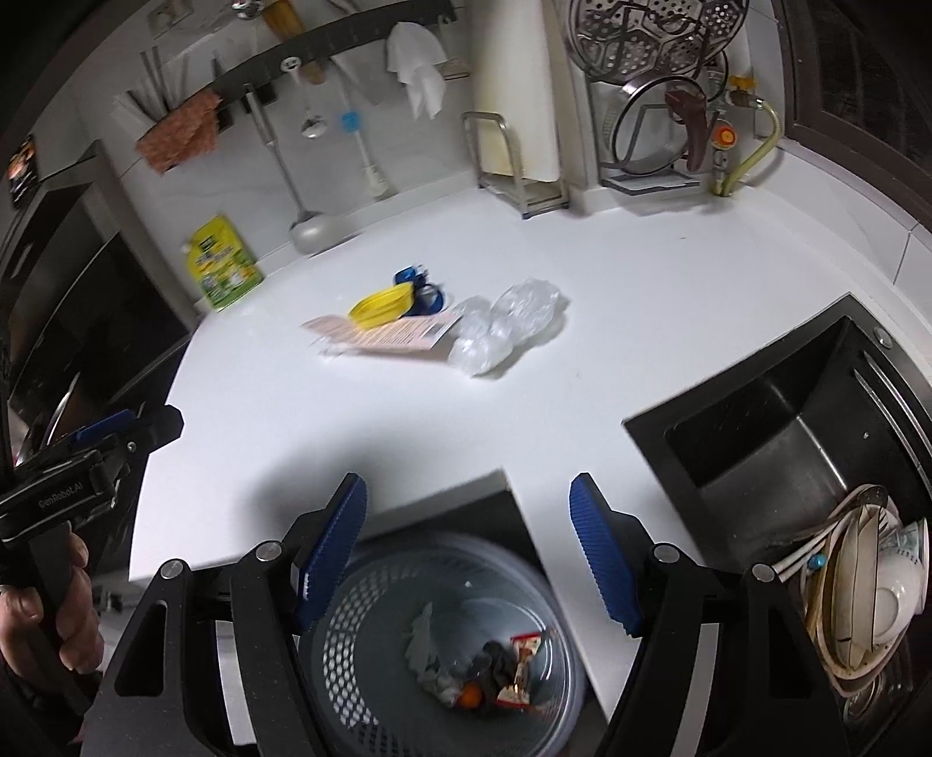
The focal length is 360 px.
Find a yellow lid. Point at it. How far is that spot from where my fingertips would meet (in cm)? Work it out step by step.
Where the fingertips would meet: at (470, 496), depth ~ 12.9 cm
Yellow lid: at (386, 306), depth ~ 34.0 cm
Ahead = object depth - fingertip depth = 34.0 - 12.9 = 21.1 cm
Right of the fingertips ~ -8.1 cm
Down from the fingertips ~ -12.7 cm
Straight-line distance = sqrt(ahead**2 + right**2 + down**2) = sqrt(21.1**2 + (-8.1)**2 + (-12.7)**2) = 25.9 cm
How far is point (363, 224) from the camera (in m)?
0.629
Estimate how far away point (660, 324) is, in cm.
30.2
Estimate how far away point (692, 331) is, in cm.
28.6
